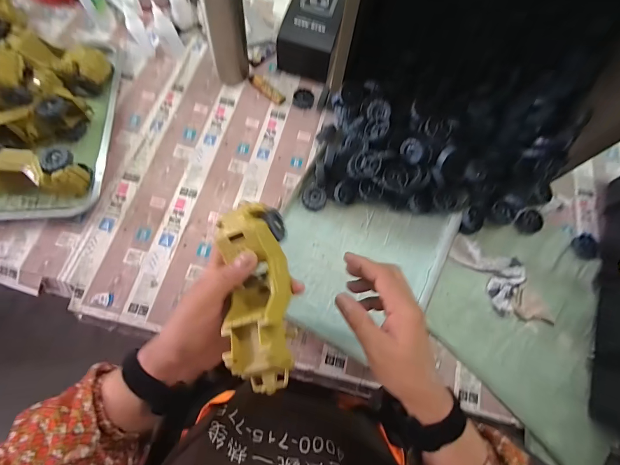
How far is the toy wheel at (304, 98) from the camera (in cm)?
57.8
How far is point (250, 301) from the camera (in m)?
0.27
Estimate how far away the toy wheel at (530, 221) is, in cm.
51.6
